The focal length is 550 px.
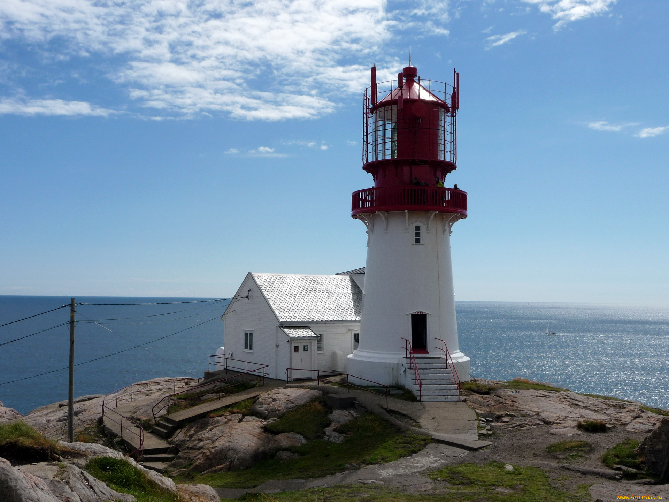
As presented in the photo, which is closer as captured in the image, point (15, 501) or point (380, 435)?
point (15, 501)

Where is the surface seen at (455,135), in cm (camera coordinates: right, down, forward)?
(552, -526, 2520)

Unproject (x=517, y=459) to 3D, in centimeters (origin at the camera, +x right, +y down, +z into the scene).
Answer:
(510, 581, 1534)

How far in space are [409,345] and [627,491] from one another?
1242cm

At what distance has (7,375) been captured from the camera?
6112 cm

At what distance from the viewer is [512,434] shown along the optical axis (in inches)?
709

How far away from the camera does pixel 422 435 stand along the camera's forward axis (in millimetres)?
17922

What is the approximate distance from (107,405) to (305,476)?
55.6 feet

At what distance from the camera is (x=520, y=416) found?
2017 cm

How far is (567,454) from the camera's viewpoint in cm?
1534

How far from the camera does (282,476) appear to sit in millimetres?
15562

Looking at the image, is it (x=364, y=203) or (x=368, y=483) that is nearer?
(x=368, y=483)

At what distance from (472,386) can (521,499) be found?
12298 millimetres

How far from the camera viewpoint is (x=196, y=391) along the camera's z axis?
27312mm

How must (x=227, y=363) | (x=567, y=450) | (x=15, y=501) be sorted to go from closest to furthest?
(x=15, y=501), (x=567, y=450), (x=227, y=363)

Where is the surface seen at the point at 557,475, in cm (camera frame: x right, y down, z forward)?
(554, 557, 1370)

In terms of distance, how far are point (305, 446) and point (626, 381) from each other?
55.1 metres

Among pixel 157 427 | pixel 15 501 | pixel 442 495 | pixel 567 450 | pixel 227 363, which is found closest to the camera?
pixel 15 501

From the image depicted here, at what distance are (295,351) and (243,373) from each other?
154 inches

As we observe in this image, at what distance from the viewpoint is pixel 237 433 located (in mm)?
19234

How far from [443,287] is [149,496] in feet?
57.8

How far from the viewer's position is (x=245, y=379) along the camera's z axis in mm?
28109
